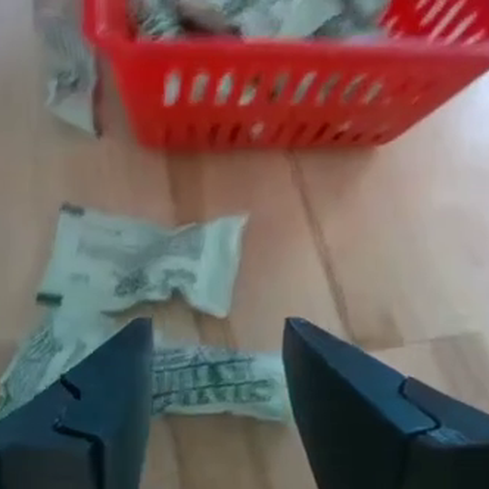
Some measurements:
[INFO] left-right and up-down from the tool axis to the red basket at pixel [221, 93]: 0.1 centimetres to the left / 5.3 centimetres up
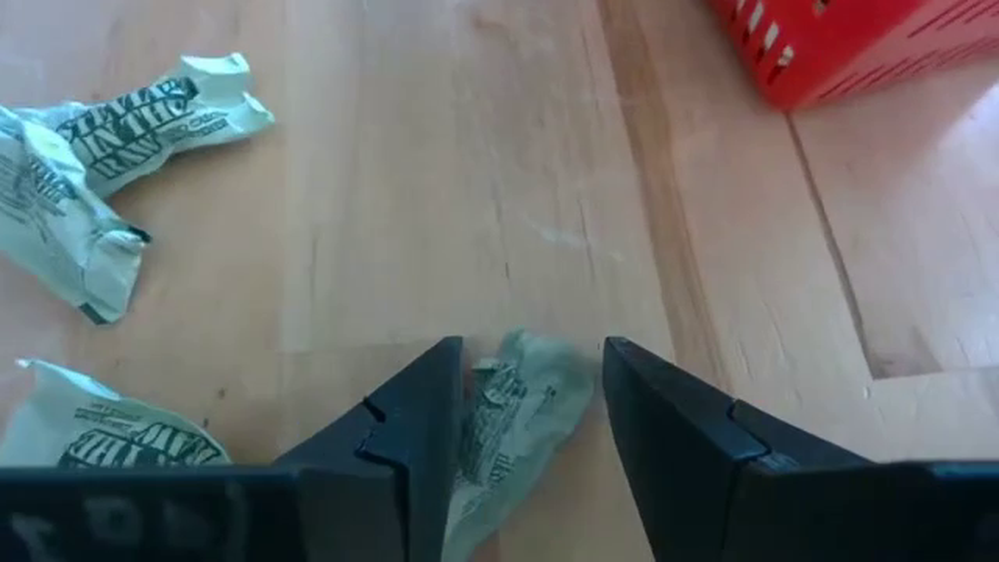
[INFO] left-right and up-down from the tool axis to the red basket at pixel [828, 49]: 6.1 centimetres to the right / 6.4 centimetres up
